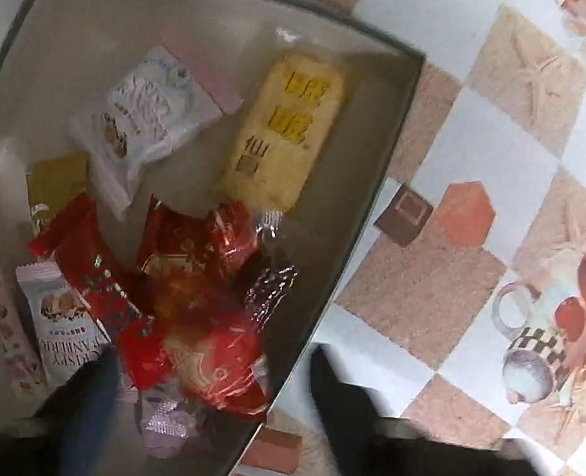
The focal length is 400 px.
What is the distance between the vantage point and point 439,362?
164mm

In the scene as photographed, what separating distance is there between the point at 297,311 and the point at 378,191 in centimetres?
5.8

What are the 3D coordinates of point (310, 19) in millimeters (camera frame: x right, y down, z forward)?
(11, -95, 158)

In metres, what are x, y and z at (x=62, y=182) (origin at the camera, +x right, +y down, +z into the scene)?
(-0.103, -0.026, 0.158)

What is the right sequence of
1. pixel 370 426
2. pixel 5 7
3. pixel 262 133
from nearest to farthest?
pixel 370 426, pixel 262 133, pixel 5 7

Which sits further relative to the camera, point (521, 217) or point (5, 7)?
point (5, 7)

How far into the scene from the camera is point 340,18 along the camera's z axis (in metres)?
0.157

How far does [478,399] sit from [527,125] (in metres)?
0.124

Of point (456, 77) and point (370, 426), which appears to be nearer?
point (370, 426)

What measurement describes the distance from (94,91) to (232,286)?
0.115 meters

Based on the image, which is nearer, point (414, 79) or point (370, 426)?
point (370, 426)

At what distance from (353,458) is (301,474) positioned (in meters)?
0.105

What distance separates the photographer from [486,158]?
0.158 meters

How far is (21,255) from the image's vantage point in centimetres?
17.0

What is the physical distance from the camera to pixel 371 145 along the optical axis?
15.8 cm

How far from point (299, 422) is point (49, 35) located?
23.4cm

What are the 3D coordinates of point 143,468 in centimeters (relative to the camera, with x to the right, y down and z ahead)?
(-7.1, 11.8, 16.9)

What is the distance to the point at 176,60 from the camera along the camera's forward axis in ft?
0.523

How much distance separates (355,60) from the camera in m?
0.157

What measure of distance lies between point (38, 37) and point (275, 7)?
12.4cm

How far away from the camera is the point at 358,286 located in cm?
16.5

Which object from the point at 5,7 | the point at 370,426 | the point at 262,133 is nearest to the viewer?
the point at 370,426

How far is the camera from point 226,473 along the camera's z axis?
0.168m
